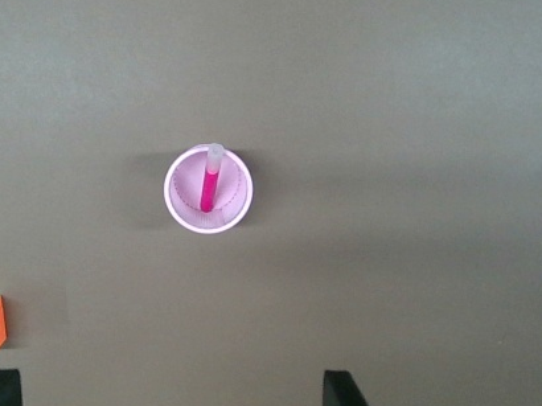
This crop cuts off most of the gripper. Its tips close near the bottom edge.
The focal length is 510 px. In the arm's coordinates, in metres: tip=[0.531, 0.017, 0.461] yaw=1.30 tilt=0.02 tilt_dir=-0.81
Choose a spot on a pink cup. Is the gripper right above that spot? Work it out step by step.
Pink cup: at (196, 222)
Going straight down, the gripper lands at: (199, 230)
Offset right in the picture ≈ -0.003 m
Offset up in the picture ≈ 0.004 m
Picture right, in the arm's axes = (cos(yaw), sin(yaw)) = (cos(1.30), sin(1.30)) = (0.267, 0.964)
Picture up, in the arm's axes = (-sin(yaw), cos(yaw)) = (-0.964, 0.267)
Move = offset right × picture right + offset up × picture up = -0.003 × (0.267, 0.964) + 0.004 × (-0.964, 0.267) = (-0.005, -0.002) m
Goal = tip + move = (0.531, 0.017) + (-0.005, -0.002) = (0.526, 0.015) m
Length of the move = √((-0.005)² + (-0.002)²) = 0.005 m
Lined up (within 0.02 m)? 0.005 < 0.02, so yes
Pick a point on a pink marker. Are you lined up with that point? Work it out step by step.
Pink marker: at (214, 152)
Going straight down, the gripper lands at: (199, 230)
Offset right in the picture ≈ 0.017 m
Offset up in the picture ≈ 0.080 m
Picture right, in the arm's axes = (cos(yaw), sin(yaw)) = (cos(1.30), sin(1.30)) = (0.267, 0.964)
Picture up, in the arm's axes = (-sin(yaw), cos(yaw)) = (-0.964, 0.267)
Move = offset right × picture right + offset up × picture up = 0.017 × (0.267, 0.964) + 0.080 × (-0.964, 0.267) = (-0.073, 0.038) m
Goal = tip + move = (0.531, 0.017) + (-0.073, 0.038) = (0.458, 0.055) m
Length of the move = √((-0.073)² + 0.038²) = 0.082 m
Lined up (within 0.02 m)? 0.082 ≥ 0.02, so no
